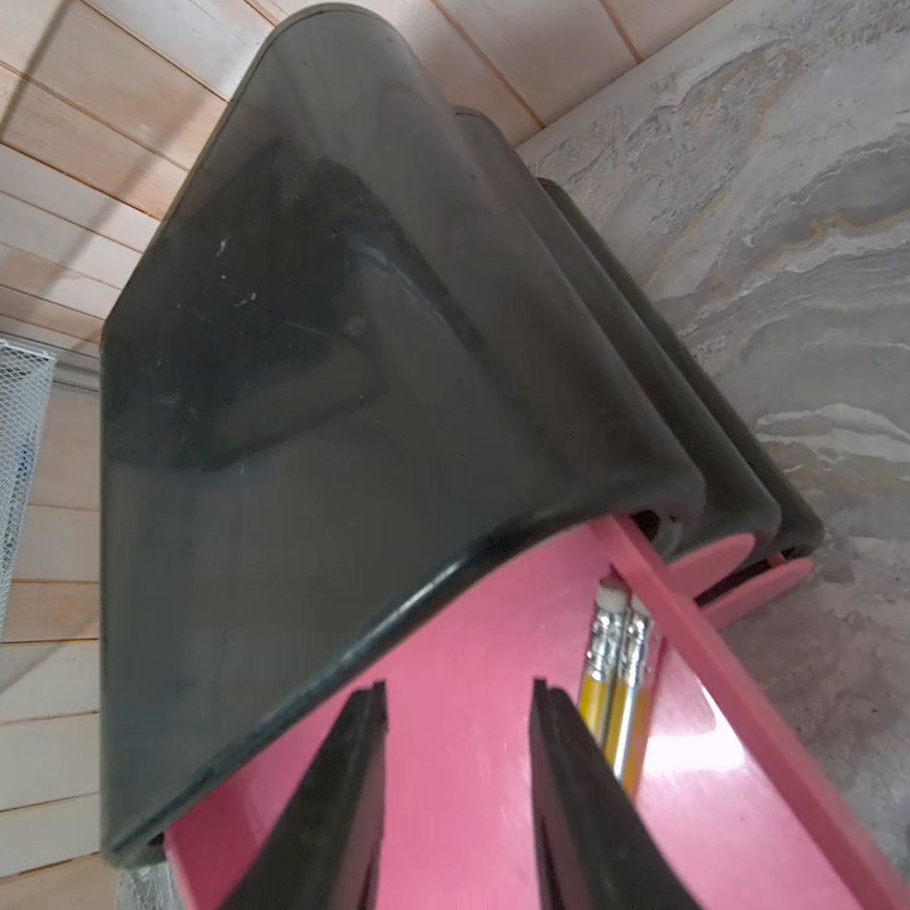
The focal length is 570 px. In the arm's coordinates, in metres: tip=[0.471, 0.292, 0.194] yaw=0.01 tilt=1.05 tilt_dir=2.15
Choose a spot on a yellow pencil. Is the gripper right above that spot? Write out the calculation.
Yellow pencil: pixel (605, 596)
Where the gripper would land: (629, 690)
Error right in the image ≈ 0.001 m
Error up in the image ≈ 0.019 m
Image right, in the arm's axes = (cos(yaw), sin(yaw)) = (cos(0.01), sin(0.01)) = (1.000, 0.010)
Image up, in the arm's axes = (-sin(yaw), cos(yaw)) = (-0.010, 1.000)
Move = error right × image right + error up × image up = 0.001 × (1.000, 0.010) + 0.019 × (-0.010, 1.000) = (0.001, 0.019) m
Goal = tip + move = (0.471, 0.292) + (0.001, 0.019) = (0.472, 0.311) m
Length of the move = √(0.001² + 0.019²) = 0.019 m
Lined up (within 0.02 m)? 0.019 < 0.02, so yes
